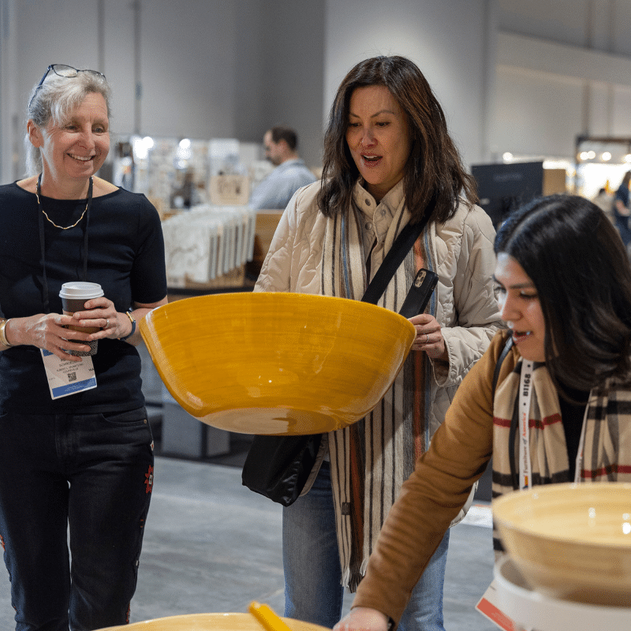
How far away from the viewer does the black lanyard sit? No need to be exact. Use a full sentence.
Judging by eye, the black lanyard is 2.5 metres from the camera.
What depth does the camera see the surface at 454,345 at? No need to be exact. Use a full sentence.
Relative to the camera, the surface at 454,345 sits at a depth of 2.4 metres.
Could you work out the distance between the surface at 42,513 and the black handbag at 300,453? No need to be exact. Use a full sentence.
The direct distance between the surface at 42,513 and the black handbag at 300,453 works out to 0.5 metres.
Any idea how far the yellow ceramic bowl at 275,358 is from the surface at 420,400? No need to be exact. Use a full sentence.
Measured point to point, the yellow ceramic bowl at 275,358 and the surface at 420,400 are 0.5 metres apart.
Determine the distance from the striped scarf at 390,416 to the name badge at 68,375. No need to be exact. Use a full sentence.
Measured in 3D, the distance from the striped scarf at 390,416 to the name badge at 68,375 is 0.6 metres.
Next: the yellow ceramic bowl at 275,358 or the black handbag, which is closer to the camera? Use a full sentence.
Measured from the camera, the closer of the yellow ceramic bowl at 275,358 and the black handbag is the yellow ceramic bowl.
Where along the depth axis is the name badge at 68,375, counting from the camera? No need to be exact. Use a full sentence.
Relative to the camera, the name badge at 68,375 sits at a depth of 2.5 metres.
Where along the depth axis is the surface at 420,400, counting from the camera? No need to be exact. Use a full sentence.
In this image, the depth of the surface at 420,400 is roughly 2.5 metres.
